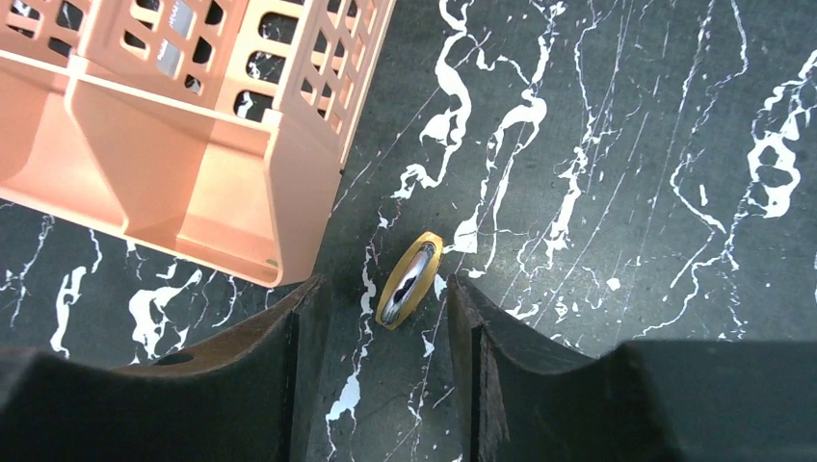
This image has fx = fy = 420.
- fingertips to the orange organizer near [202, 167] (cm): 15.3
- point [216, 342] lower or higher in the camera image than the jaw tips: lower
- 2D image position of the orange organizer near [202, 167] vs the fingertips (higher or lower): higher
